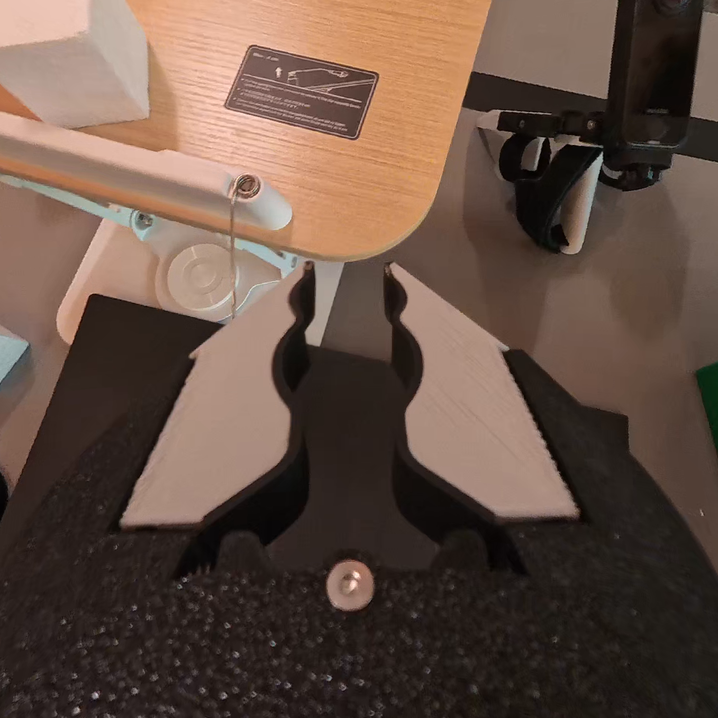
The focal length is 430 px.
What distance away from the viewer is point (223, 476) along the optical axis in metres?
0.071

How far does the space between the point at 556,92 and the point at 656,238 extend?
0.176 metres

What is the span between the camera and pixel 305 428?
0.336 meters

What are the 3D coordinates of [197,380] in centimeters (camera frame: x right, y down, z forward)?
(-3.3, 0.3, 8.8)

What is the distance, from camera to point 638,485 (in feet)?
0.235

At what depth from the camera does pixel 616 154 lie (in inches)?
10.34

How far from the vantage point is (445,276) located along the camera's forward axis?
369 mm

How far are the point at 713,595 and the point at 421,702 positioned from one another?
0.041 m

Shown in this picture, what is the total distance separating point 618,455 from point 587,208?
12.91 inches

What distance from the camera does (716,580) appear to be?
6.1 centimetres

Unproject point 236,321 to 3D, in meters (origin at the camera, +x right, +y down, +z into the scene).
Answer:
(-0.031, -0.010, 0.105)

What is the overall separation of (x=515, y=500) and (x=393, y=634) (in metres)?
0.028

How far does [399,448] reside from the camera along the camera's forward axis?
0.083 m

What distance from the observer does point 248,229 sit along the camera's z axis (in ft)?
0.623

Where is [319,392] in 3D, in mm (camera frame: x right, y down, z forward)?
(-32, 23, 343)

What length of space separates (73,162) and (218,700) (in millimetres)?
214

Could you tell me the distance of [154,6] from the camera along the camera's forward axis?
205mm
